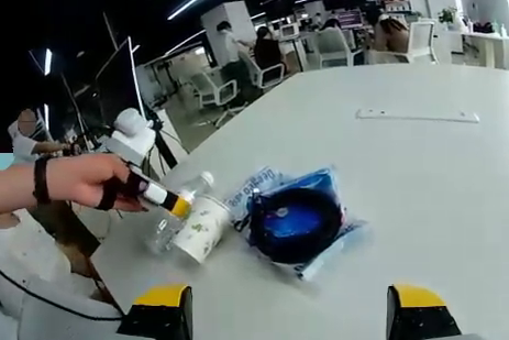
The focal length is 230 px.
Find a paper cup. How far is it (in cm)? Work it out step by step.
Location: (208, 221)
Endpoints: (187, 218), (219, 238)
Span in the image = √((219 - 187)² + (238 - 218)²) = 38 px
Actual span ≈ 5.0 cm
Depth = focal length × actual span / span in the image = 230 × 5.0 / 38 = 30.3 cm
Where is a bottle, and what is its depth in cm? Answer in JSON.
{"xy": [168, 223], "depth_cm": 33.8}
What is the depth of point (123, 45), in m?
0.412
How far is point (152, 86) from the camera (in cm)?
437.3
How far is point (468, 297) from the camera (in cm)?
14.9
